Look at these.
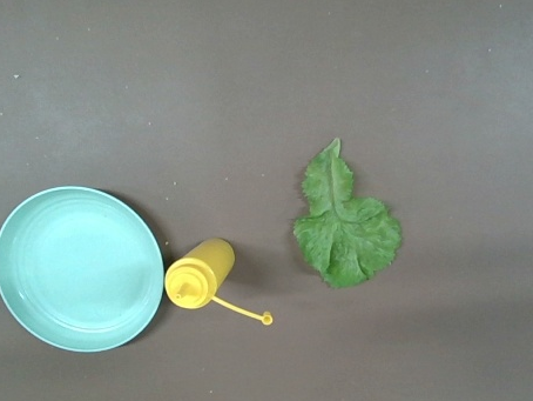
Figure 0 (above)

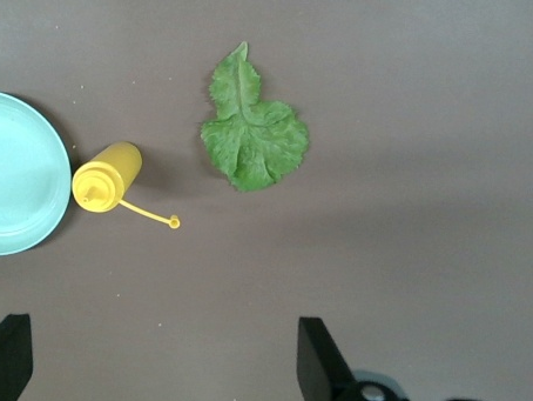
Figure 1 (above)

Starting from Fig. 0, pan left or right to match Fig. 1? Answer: right
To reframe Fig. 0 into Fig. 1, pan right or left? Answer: right
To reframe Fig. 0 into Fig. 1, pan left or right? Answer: right
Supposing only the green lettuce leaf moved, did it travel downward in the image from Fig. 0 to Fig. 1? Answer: no
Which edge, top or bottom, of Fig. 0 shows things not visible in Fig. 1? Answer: top
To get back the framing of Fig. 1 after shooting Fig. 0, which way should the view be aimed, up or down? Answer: down
